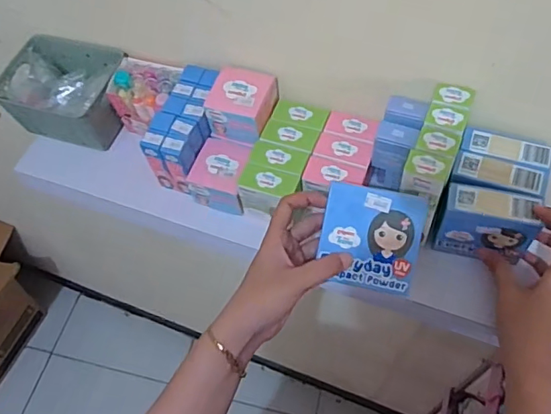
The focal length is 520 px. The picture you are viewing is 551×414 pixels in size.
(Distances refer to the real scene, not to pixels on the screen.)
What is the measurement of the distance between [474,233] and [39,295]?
1.356 m

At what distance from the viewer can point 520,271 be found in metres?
0.530

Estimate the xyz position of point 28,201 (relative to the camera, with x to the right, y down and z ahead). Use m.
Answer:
(-0.655, -0.013, 1.390)

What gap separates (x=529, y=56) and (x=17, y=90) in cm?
57.6

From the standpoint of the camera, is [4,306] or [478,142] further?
[4,306]

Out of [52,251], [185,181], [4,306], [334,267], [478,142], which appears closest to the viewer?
[334,267]

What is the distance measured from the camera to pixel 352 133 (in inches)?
21.95

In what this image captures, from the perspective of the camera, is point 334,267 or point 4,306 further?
point 4,306

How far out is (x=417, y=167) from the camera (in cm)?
44.9

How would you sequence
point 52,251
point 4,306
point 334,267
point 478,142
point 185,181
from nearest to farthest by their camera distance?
point 334,267 → point 478,142 → point 185,181 → point 4,306 → point 52,251

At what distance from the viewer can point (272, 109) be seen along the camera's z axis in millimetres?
581

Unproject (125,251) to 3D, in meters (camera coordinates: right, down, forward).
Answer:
(-0.452, 0.133, 1.582)

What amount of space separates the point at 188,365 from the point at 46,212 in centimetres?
112.8

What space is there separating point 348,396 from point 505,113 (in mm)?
1067

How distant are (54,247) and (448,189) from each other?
1249mm

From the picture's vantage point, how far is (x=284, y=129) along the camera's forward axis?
56.7 cm

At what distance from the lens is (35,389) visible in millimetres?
1435

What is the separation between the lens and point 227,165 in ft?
1.865

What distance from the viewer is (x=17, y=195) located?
137.7cm

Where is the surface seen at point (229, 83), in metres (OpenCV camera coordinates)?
(-0.050, -0.133, 0.564)

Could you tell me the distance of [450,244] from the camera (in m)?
0.527

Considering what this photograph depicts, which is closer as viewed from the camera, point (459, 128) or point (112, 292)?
point (459, 128)

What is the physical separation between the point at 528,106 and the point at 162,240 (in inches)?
49.81
